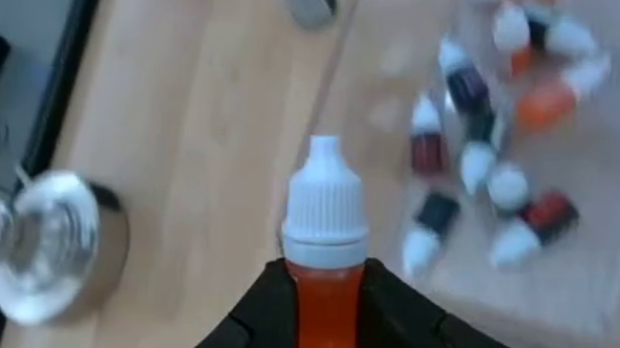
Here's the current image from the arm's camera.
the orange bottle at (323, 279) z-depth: 9.6 cm.
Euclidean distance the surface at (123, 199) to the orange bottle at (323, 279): 33.2 cm.
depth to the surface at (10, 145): 194.2 cm.
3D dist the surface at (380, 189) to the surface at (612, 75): 14.1 cm.
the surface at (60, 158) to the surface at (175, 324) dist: 22.4 cm.
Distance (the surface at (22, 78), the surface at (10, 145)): 35.0 cm.
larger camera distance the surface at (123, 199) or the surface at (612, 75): The surface at (123, 199).
